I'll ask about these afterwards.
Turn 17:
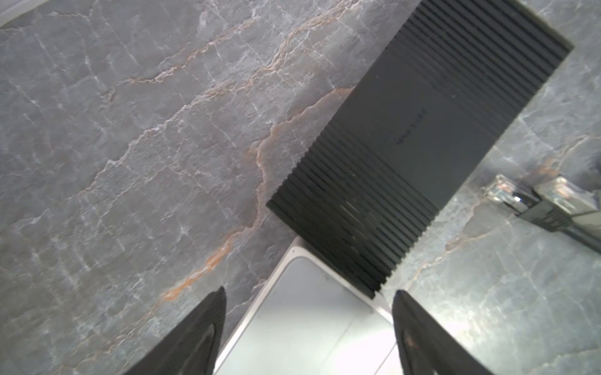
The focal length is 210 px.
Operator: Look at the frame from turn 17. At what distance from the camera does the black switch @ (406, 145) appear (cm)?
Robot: 9.5 cm
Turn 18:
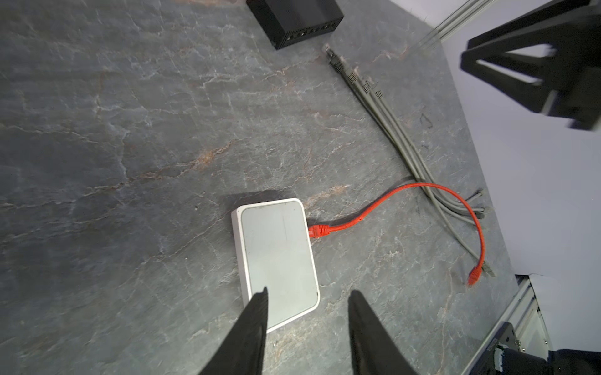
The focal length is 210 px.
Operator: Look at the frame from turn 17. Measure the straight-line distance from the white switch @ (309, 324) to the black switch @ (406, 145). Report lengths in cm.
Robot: 10.8 cm
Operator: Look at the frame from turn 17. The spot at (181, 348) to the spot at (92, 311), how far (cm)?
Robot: 12.2 cm
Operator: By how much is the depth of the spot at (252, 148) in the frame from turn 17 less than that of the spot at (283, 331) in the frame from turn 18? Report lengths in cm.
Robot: 8.2 cm
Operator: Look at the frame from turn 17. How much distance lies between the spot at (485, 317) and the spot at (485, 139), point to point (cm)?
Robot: 9.5 cm
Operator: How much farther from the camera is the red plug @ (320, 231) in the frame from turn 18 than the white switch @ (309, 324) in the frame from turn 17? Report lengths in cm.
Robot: 11.3 cm
